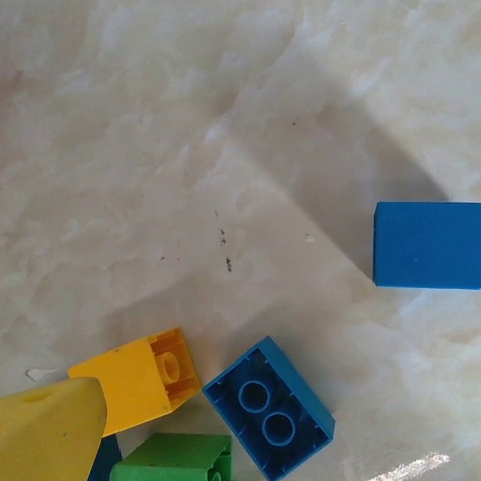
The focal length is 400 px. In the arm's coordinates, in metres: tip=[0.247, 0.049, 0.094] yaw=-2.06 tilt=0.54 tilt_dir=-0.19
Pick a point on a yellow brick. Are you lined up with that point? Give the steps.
Yellow brick: pixel (147, 375)
Going straight down, the gripper lands at: (333, 338)
Offset right in the image ≈ -0.072 m
Offset up in the image ≈ -0.012 m
Image right, in the arm's axes = (cos(yaw), sin(yaw)) = (cos(-2.06), sin(-2.06)) = (-0.470, -0.883)
Image up, in the arm's axes = (-sin(yaw), cos(yaw)) = (0.883, -0.470)
Move = offset right * image right + offset up * image up = -0.072 * (-0.470, -0.883) + (-0.012) * (0.883, -0.470) = (0.023, 0.069) m
Target = tip + move = (0.247, 0.049) + (0.023, 0.069) = (0.270, 0.118) m
Length of the move = sqrt(0.023^2 + 0.069^2) = 0.073 m
Lined up (within 0.02 m)? 0.073 >= 0.02, so no
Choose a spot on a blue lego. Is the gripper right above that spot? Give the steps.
Blue lego: pixel (268, 405)
Going straight down, the gripper lands at: (333, 338)
Offset right in the image ≈ -0.025 m
Offset up in the image ≈ -0.026 m
Image right, in the arm's axes = (cos(yaw), sin(yaw)) = (cos(-2.06), sin(-2.06)) = (-0.470, -0.883)
Image up, in the arm's axes = (-sin(yaw), cos(yaw)) = (0.883, -0.470)
Move = offset right * image right + offset up * image up = -0.025 * (-0.470, -0.883) + (-0.026) * (0.883, -0.470) = (-0.011, 0.034) m
Target = tip + move = (0.247, 0.049) + (-0.011, 0.034) = (0.236, 0.083) m
Length of the move = sqrt((-0.011)^2 + 0.034^2) = 0.036 m
Lined up (within 0.02 m)? 0.036 >= 0.02, so no
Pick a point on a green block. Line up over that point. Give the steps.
Green block: pixel (171, 460)
Going straight down, the gripper lands at: (333, 338)
Offset right in the image ≈ -0.064 m
Offset up in the image ≈ -0.048 m
Image right, in the arm's axes = (cos(yaw), sin(yaw)) = (cos(-2.06), sin(-2.06)) = (-0.470, -0.883)
Image up, in the arm's axes = (-sin(yaw), cos(yaw)) = (0.883, -0.470)
Move = offset right * image right + offset up * image up = -0.064 * (-0.470, -0.883) + (-0.048) * (0.883, -0.470) = (-0.012, 0.079) m
Target = tip + move = (0.247, 0.049) + (-0.012, 0.079) = (0.235, 0.128) m
Length of the move = sqrt((-0.012)^2 + 0.079^2) = 0.080 m
Lined up before the move (within 0.02 m)? 0.080 >= 0.02, so no
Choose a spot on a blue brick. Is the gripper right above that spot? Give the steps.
Blue brick: pixel (108, 455)
Going straight down, the gripper lands at: (333, 338)
Offset right in the image ≈ -0.105 m
Offset up in the image ≈ -0.056 m
Image right, in the arm's axes = (cos(yaw), sin(yaw)) = (cos(-2.06), sin(-2.06)) = (-0.470, -0.883)
Image up, in the arm's axes = (-sin(yaw), cos(yaw)) = (0.883, -0.470)
Move = offset right * image right + offset up * image up = -0.105 * (-0.470, -0.883) + (-0.056) * (0.883, -0.470) = (0.000, 0.119) m
Target = tip + move = (0.247, 0.049) + (0.000, 0.119) = (0.247, 0.168) m
Length of the move = sqrt(0.000^2 + 0.119^2) = 0.119 m
Lined up (within 0.02 m)? 0.119 >= 0.02, so no
